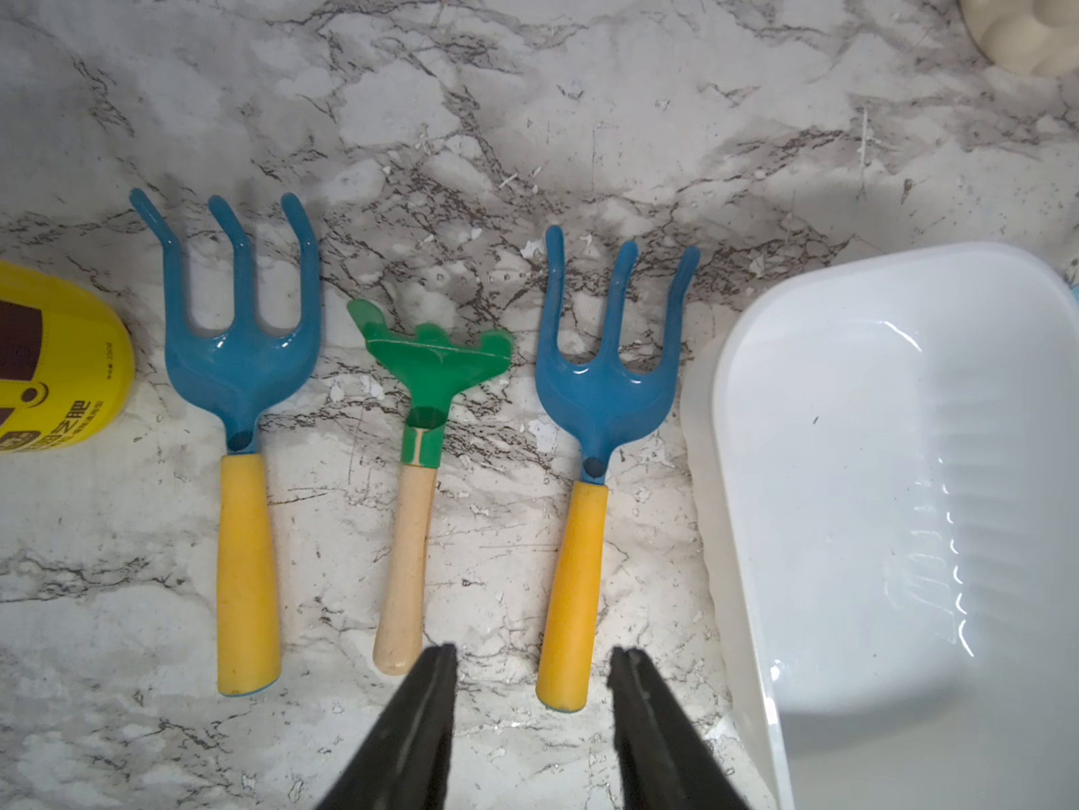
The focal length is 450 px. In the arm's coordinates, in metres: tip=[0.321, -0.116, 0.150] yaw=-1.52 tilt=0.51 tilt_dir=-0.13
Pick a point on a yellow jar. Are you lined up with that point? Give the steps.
Yellow jar: pixel (6, 356)
Spot straight below the gripper: (504, 525)
Gap right in the picture ≈ -0.175 m
Gap up in the picture ≈ 0.072 m
Picture right, in the arm's axes = (cos(yaw), sin(yaw)) = (cos(-1.52), sin(-1.52)) = (0.051, -0.999)
Picture up, in the arm's axes = (-sin(yaw), cos(yaw)) = (0.999, 0.051)
Move = gap right × picture right + gap up × picture up = -0.175 × (0.051, -0.999) + 0.072 × (0.999, 0.051) = (0.063, 0.178) m
New position = tip + move = (0.321, -0.116) + (0.063, 0.178) = (0.384, 0.062) m
Length of the move = √(0.063² + 0.178²) = 0.189 m
Lined up (within 0.02 m)? 0.189 ≥ 0.02, so no
